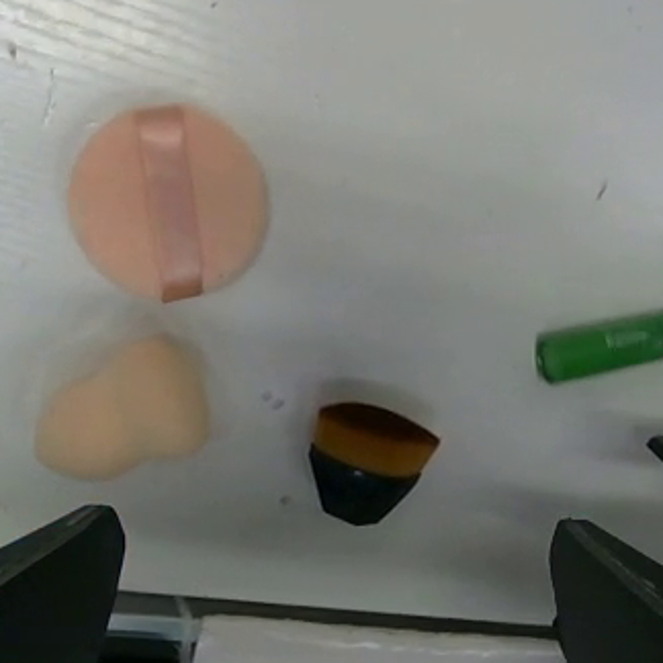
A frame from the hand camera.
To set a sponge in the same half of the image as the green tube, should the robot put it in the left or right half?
right

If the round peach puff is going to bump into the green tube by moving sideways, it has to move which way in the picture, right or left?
right

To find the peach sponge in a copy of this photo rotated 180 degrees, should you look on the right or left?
right

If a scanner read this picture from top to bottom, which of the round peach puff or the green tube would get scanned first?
the round peach puff

